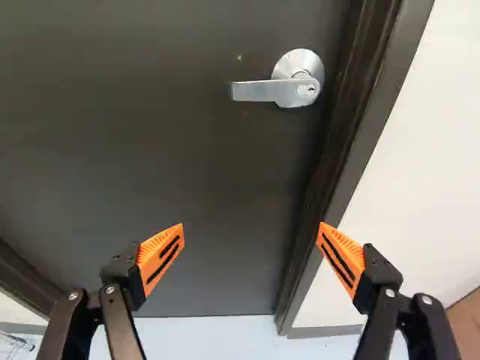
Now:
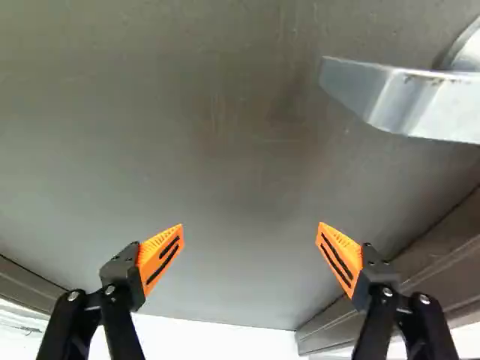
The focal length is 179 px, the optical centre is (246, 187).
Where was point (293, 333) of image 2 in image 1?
[272, 315]
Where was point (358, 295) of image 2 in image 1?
on the gripper
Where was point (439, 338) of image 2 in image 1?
on the gripper
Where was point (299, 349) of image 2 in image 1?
[278, 326]
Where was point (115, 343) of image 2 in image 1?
on the gripper
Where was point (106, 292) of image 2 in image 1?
on the gripper
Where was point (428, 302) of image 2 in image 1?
on the gripper
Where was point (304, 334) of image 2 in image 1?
[278, 307]
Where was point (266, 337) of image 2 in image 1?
[248, 321]
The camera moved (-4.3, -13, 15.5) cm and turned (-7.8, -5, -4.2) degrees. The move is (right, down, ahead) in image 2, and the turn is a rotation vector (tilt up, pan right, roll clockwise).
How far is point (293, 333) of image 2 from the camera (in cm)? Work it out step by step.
In image 1: (272, 315)
Lens distortion: small
With the camera's turn undone = (272, 315) rotated by (7.8, 5, 4.2) degrees = (277, 285)
Parallax in y = 285 - 333 = -48 px
Pixels from centre = 285 - 187 = 98 px
Depth = (focal length * move down - pixels from centre * move ahead) / parallax = (179 * (-13) - 98 * 15.5) / (-48) = (-2327 - 1519) / (-48) = -3846 / (-48) = 80.1 cm
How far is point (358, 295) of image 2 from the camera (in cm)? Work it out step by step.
In image 1: it moves with the camera, so can't triangulate
Depth by eye ≈ 11.7 cm
